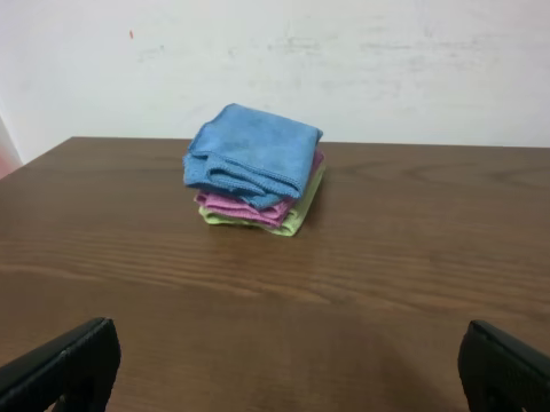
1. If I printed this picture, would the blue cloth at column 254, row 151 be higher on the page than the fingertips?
yes
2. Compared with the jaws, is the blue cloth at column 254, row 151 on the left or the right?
left
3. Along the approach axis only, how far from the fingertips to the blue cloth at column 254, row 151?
~30.7 centimetres
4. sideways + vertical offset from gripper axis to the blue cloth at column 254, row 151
left by 3.2 centimetres; down by 4.9 centimetres
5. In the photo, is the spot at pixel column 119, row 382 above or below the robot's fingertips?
below
